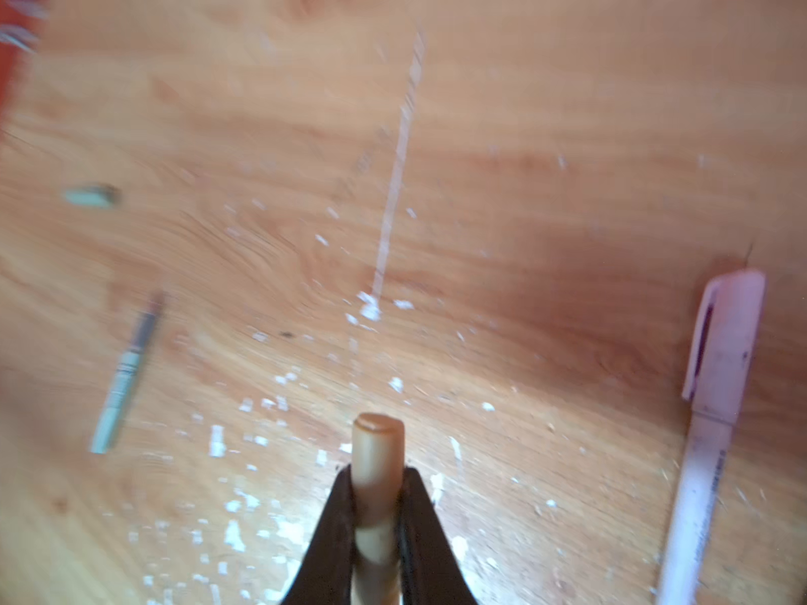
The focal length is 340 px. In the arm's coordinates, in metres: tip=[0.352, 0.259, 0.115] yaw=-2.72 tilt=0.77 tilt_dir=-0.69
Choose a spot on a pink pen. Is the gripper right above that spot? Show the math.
Pink pen: at (730, 309)
Spot straight below the gripper: (445, 429)
Offset right in the picture ~ 0.120 m
Offset up in the picture ~ 0.050 m
Picture right, in the arm's axes = (cos(yaw), sin(yaw)) = (cos(-2.72), sin(-2.72)) = (-0.912, -0.409)
Picture up, in the arm's axes = (-sin(yaw), cos(yaw)) = (0.409, -0.912)
Move = offset right * picture right + offset up * picture up = 0.120 * (-0.912, -0.409) + 0.050 * (0.409, -0.912) = (-0.089, -0.095) m
New position = tip + move = (0.352, 0.259) + (-0.089, -0.095) = (0.263, 0.164) m
Distance to move = sqrt((-0.089)**2 + (-0.095)**2) = 0.130 m
Lined up (within 0.02 m)? 0.130 >= 0.02, so no
